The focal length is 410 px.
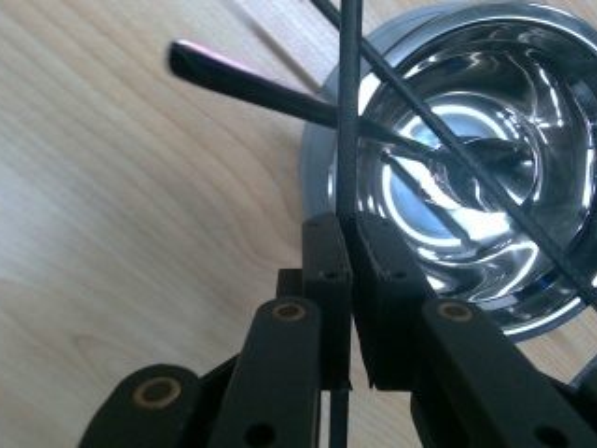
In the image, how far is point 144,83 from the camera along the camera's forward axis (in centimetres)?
19.0

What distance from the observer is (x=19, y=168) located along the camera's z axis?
0.193 metres

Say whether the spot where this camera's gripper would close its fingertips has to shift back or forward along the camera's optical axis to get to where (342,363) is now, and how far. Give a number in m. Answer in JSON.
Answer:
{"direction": "back", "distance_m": 0.034}

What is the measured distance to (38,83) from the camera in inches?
7.36

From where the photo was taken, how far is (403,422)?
0.230 metres

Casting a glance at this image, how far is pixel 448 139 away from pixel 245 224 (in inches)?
4.08

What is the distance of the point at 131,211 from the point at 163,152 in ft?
0.110

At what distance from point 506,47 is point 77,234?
211mm

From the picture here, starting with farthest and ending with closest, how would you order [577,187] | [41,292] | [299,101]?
[41,292] → [577,187] → [299,101]

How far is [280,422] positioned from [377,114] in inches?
5.53

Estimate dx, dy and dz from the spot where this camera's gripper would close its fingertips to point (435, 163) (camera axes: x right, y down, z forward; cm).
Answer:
(5.4, -3.7, 8.0)

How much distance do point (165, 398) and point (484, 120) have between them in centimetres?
19.0

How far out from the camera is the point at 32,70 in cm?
18.6

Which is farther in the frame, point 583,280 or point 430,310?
point 583,280

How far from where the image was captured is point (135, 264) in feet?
0.671

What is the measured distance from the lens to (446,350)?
0.062m

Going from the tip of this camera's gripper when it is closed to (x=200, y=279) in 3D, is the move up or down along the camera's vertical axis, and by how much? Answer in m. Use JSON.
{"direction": "down", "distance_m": 0.020}

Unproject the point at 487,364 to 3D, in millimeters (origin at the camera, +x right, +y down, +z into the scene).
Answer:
(28, 21, 58)

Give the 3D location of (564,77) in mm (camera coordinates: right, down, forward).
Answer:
(112, -62, 167)

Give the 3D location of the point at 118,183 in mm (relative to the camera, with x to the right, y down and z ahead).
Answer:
(-87, -19, 197)

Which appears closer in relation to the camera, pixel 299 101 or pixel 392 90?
pixel 299 101

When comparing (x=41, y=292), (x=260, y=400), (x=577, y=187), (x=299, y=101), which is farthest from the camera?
(x=41, y=292)

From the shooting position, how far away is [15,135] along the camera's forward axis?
0.190 meters

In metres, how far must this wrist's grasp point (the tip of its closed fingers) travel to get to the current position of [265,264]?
0.101

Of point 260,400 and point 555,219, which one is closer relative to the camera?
point 260,400

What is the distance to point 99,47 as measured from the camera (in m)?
0.186

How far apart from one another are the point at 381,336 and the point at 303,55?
154 mm
